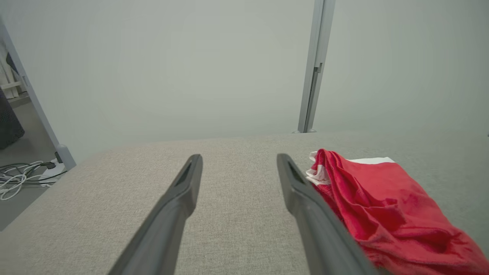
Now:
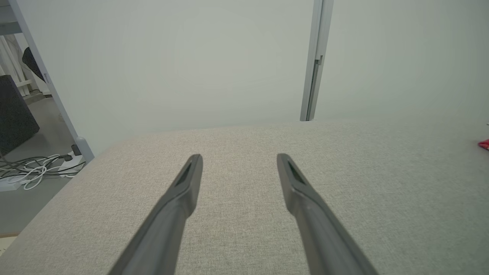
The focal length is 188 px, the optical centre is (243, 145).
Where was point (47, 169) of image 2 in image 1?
[27, 177]
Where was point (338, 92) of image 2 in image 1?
[338, 102]
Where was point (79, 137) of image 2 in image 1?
[60, 145]
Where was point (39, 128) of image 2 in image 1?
[24, 132]
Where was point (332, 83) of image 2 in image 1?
[331, 92]
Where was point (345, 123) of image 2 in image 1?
[348, 138]
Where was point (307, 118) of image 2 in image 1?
[305, 130]
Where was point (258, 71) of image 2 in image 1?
[254, 78]
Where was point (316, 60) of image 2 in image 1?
[315, 68]
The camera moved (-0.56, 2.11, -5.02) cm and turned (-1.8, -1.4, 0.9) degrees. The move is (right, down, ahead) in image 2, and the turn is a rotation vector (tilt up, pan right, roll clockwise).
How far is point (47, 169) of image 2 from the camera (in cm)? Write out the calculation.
In image 1: (27, 177)
Lens distortion: too large to triangulate
Depth ≈ 100.3 cm
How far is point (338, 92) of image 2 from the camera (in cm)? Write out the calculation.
In image 1: (338, 102)
Lens distortion: small
Without the rotation = (338, 102) rotated by (1.8, 1.4, -0.9) degrees = (344, 94)
Shift in x = 344 - 338 = 6 px, too small to triangulate
Depth ≈ 79.0 cm
